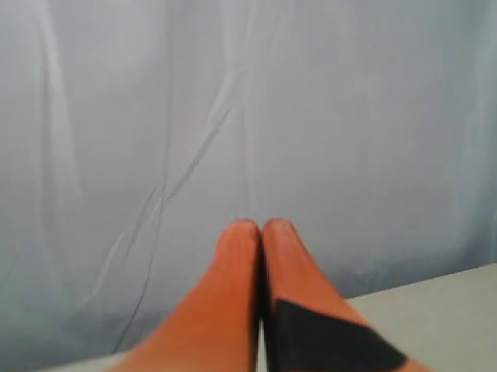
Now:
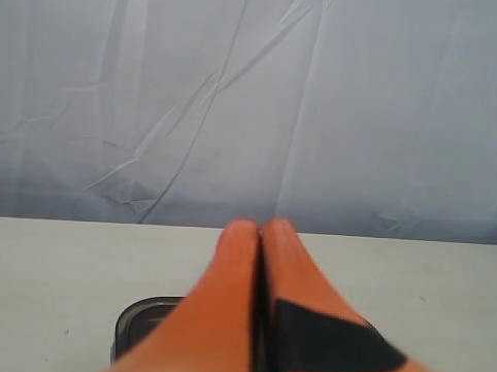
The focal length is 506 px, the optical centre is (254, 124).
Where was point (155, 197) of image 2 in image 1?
[126, 319]
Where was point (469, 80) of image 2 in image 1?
[400, 126]
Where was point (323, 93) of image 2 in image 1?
[267, 175]
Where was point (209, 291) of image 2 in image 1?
on the gripper
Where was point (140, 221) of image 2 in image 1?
[117, 347]
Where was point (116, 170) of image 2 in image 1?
[81, 306]
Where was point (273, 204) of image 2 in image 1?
hidden
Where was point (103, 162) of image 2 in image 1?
[66, 301]
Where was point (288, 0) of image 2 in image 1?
[212, 101]
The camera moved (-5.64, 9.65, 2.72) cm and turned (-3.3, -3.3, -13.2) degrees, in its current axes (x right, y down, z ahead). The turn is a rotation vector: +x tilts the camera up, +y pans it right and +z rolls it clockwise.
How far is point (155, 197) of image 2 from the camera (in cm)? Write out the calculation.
Same point in image 1: (126, 319)
Lens distortion: small
Without the rotation = (126, 319) rotated by (3.3, 3.3, 13.2) degrees = (122, 254)
Parallax in y = 254 − 197 = 57 px
Pixels from centre = 254 − 124 = 130 px
Depth = (focal length × move down − pixels from centre × move ahead) / parallax = (506 × 9.65 − 130 × 2.72) / 57 = (4882.9 − 353.6) / 57 = 4529.3 / 57 = 79.5 cm
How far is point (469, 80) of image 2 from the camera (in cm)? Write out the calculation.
Same point in image 1: (400, 126)
Lens distortion: small
Without the rotation = (400, 126) rotated by (3.3, 3.3, 13.2) degrees = (431, 134)
Parallax in y = 134 − 80 = 54 px
Pixels from centre = 134 − 124 = 10 px
Depth = (focal length × move down − pixels from centre × move ahead) / parallax = (506 × 9.65 − 10 × 2.72) / 54 = (4882.9 − 27.2) / 54 = 4855.7 / 54 = 89.9 cm
